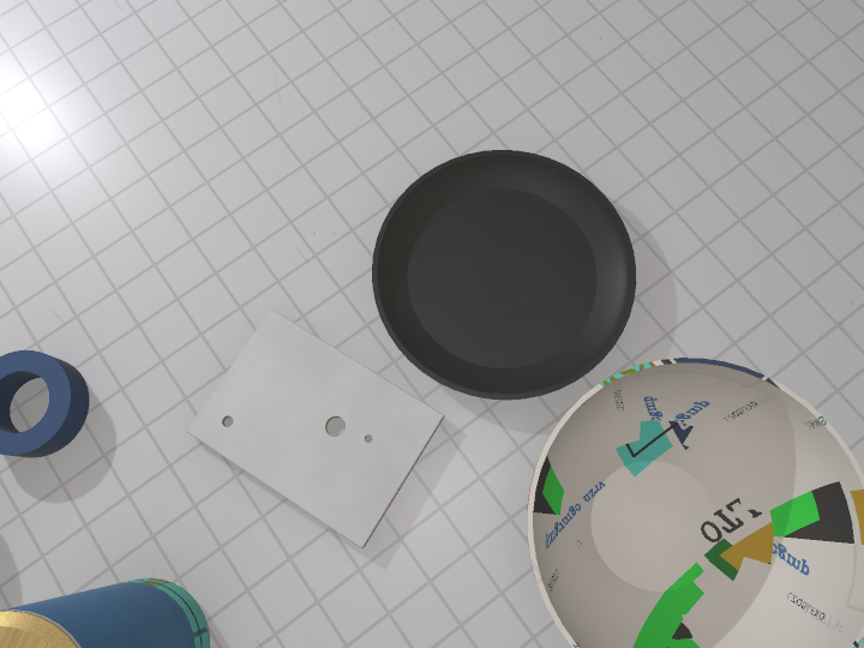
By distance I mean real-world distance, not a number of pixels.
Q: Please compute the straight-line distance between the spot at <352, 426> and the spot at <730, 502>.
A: 19 cm
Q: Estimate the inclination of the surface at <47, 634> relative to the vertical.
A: 46°
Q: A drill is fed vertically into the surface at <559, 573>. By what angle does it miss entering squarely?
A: 59°
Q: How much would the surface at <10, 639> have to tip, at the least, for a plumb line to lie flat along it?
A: 90°
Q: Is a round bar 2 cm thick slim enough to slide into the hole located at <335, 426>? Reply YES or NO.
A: NO
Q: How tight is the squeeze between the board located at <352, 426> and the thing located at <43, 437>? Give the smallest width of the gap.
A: 6 cm
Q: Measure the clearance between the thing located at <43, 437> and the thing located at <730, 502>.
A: 23 cm
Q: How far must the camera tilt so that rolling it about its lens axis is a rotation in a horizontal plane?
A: 15°
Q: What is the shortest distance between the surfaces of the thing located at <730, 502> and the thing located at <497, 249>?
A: 3 cm
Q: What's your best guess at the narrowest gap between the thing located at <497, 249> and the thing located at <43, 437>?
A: 16 cm
